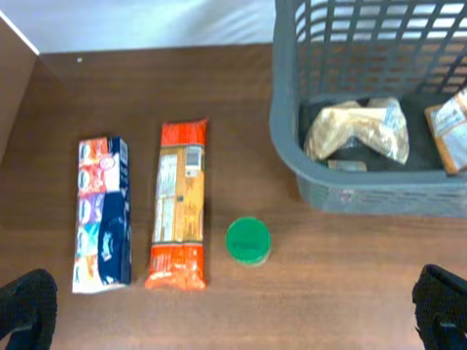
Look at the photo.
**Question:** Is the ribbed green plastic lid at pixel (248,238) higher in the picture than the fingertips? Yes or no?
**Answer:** yes

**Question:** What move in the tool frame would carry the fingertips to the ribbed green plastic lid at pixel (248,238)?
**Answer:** 0.9 centimeters left / 21.4 centimeters down / 30.4 centimeters forward

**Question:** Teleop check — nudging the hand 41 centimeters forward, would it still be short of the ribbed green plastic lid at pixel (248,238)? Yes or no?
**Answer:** no

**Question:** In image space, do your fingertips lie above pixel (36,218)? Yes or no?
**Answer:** no

